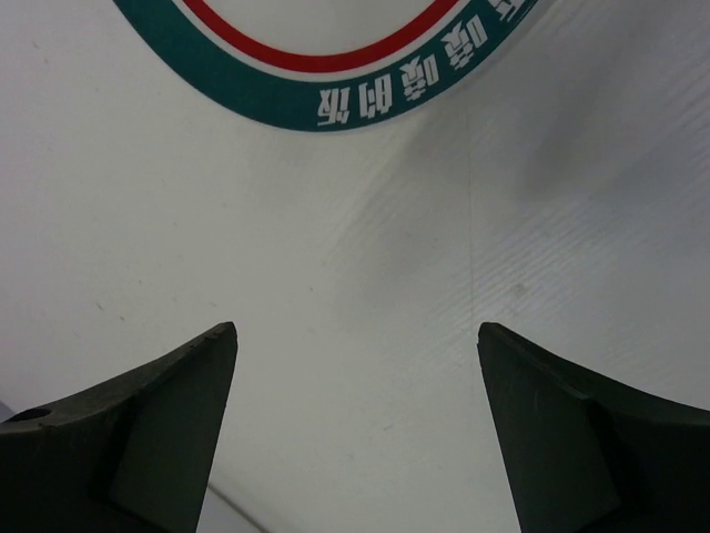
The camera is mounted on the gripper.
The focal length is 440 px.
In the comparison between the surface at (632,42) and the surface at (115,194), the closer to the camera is the surface at (632,42).
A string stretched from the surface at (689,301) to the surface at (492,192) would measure 8.3 cm.
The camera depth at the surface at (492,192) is 17.1 cm.
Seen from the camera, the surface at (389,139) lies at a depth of 17.9 cm.
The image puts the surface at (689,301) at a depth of 16.0 cm.
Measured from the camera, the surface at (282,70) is 17.9 cm away.
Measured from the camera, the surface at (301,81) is 17.7 cm away.
